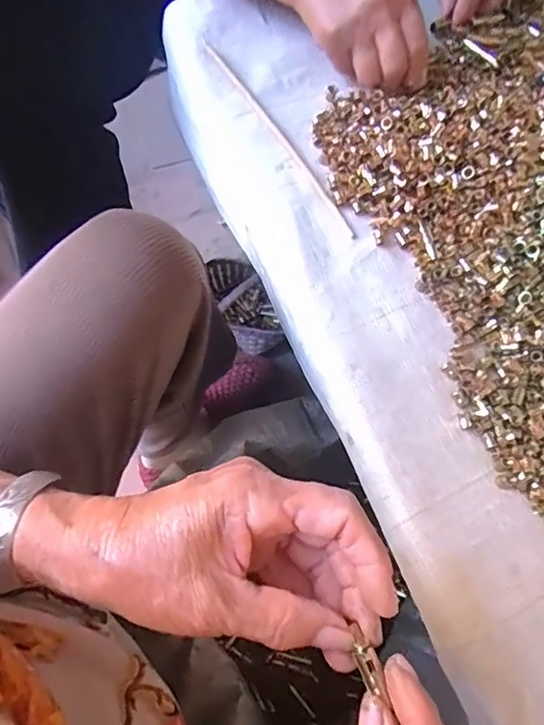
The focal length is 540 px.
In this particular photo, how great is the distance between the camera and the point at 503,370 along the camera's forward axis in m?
0.387

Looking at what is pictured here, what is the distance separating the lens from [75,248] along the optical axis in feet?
1.165

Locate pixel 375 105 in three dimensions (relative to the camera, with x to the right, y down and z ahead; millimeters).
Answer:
(87, -216, 457)

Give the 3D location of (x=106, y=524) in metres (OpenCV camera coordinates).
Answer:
(-0.070, 0.069, 0.230)

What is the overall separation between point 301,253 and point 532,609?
280 mm

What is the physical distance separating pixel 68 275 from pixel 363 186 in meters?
0.232

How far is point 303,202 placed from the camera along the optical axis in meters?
0.426

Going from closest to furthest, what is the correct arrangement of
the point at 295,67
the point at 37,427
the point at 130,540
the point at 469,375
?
the point at 130,540 < the point at 37,427 < the point at 469,375 < the point at 295,67

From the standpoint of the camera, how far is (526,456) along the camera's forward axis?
0.360m

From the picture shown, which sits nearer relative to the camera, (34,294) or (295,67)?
(34,294)

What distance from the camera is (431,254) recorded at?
1.371 feet

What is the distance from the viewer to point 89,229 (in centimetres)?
35.5

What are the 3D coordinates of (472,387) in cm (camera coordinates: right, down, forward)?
(14.0, 1.7, 38.0)

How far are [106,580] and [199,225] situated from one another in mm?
766

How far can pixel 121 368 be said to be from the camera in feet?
1.146

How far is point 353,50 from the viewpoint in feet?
1.436

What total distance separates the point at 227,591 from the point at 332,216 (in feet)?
0.983

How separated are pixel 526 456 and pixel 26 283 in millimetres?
348

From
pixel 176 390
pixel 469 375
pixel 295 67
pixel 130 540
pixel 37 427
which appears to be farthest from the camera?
pixel 295 67

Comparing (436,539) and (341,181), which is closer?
(436,539)

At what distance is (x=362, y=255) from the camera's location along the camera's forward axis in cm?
41.5

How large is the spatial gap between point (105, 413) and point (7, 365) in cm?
7.0

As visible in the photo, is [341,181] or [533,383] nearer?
[533,383]
